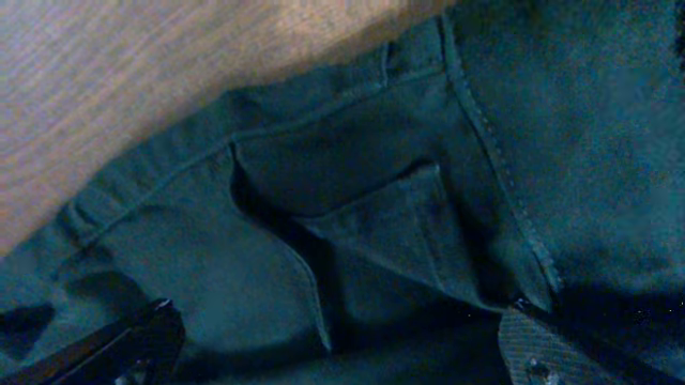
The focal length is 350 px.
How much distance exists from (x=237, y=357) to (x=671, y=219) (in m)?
0.15

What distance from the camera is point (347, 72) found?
103 mm

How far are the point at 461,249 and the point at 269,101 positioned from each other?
0.254ft

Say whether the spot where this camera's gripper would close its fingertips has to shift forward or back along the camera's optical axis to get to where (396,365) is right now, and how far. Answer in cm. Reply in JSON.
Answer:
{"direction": "forward", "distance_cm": 2.6}

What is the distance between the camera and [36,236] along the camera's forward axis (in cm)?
16.7

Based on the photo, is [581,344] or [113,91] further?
[113,91]

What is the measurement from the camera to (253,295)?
0.14 m

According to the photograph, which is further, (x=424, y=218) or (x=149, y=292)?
(x=149, y=292)

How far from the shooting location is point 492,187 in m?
0.10

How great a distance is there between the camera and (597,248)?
0.10m

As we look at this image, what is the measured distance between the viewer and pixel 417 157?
4.16 inches

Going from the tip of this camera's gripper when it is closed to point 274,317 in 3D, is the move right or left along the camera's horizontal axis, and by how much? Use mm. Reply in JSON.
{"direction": "left", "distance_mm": 25}

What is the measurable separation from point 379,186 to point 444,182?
2.0 cm

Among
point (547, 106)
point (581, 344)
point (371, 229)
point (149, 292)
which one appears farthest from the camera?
point (149, 292)

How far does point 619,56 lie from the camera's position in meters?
0.08

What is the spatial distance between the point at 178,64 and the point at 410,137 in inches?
3.39

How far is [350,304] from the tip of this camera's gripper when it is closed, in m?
0.03

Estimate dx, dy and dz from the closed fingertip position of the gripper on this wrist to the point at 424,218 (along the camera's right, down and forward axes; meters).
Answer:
(0.027, -0.026, 0.013)

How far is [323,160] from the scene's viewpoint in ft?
0.38

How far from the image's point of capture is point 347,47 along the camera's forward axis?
0.337 feet

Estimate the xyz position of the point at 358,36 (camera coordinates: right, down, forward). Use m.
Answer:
(0.005, -0.045, 0.101)

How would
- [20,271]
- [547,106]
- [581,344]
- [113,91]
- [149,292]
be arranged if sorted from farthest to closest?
[20,271] → [149,292] → [113,91] → [547,106] → [581,344]

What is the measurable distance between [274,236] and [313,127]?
0.140 ft

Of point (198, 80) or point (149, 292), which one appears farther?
point (149, 292)

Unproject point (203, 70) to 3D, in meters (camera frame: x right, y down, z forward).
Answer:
(-0.047, -0.042, 0.120)

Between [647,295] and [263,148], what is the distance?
121 mm

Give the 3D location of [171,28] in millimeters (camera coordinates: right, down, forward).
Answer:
(-59, -57, 121)
